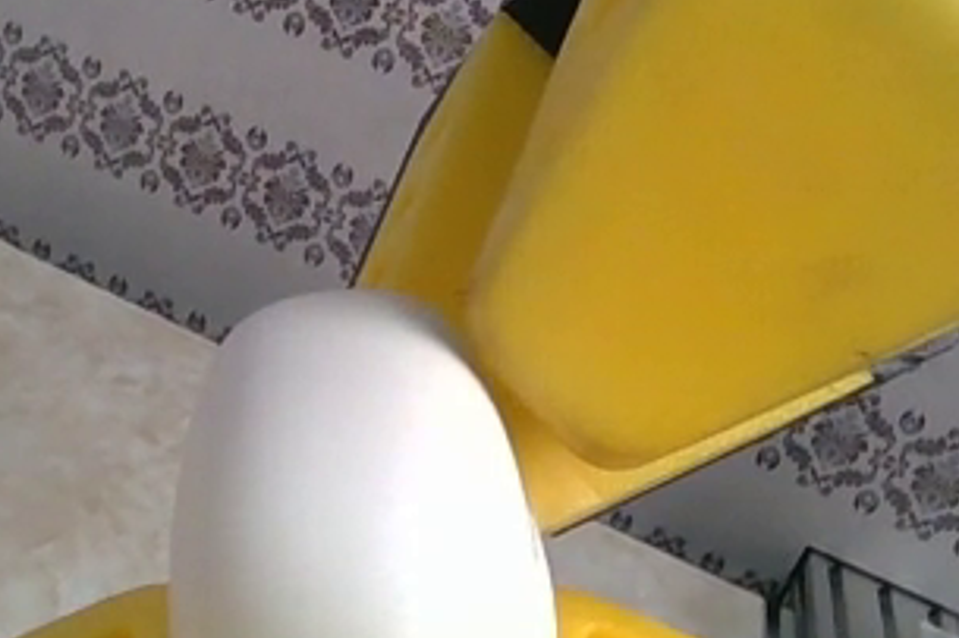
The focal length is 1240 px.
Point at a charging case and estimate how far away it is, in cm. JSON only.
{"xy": [363, 595], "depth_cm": 6.1}
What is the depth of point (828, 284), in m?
0.072
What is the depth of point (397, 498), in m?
0.063
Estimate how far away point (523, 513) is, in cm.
7.0
